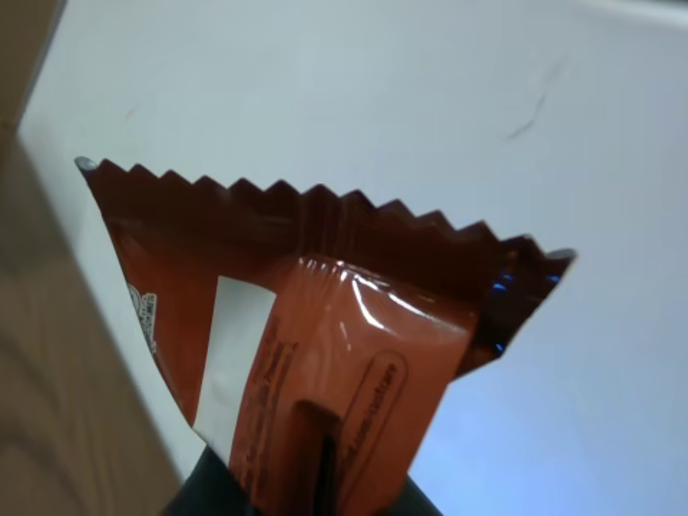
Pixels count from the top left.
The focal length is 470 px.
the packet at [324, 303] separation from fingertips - 4 cm.
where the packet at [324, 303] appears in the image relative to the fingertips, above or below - Above.
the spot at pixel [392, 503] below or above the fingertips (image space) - Below.
